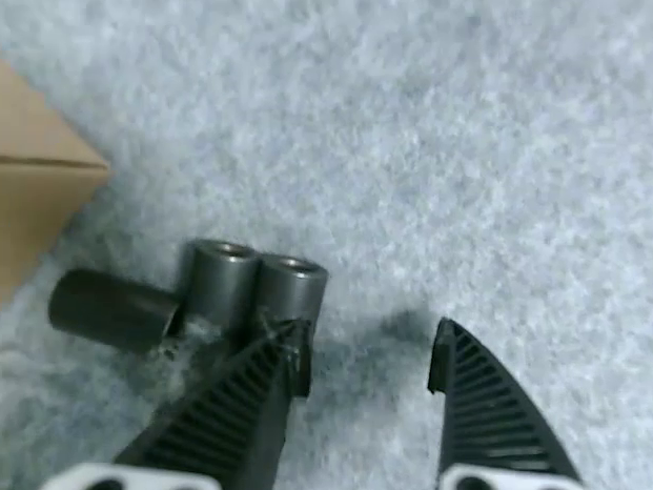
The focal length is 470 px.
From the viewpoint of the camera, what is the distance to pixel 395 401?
0.438ft

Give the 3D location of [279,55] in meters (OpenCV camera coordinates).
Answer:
(-0.013, -0.051, 0.128)

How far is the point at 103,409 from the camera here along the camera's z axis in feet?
0.49

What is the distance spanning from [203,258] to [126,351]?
4.4 centimetres

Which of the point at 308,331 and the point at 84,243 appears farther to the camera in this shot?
the point at 84,243

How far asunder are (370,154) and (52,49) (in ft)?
0.32

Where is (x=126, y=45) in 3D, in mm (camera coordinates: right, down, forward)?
(-56, -56, 135)

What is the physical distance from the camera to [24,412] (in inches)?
6.11

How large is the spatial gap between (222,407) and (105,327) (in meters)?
0.06

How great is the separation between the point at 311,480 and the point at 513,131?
0.11m

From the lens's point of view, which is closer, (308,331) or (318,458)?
(308,331)

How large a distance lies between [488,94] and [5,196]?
0.389 feet

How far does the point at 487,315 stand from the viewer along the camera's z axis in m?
0.13

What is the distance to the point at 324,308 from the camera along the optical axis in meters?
0.13

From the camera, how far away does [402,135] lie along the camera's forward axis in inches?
4.91

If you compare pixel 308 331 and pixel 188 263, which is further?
pixel 188 263

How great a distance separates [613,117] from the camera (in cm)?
11.5

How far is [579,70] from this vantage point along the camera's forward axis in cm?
11.5

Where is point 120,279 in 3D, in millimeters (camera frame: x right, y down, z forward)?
(-59, 10, 138)

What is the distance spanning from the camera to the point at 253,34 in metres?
0.13

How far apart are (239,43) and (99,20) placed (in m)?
0.04
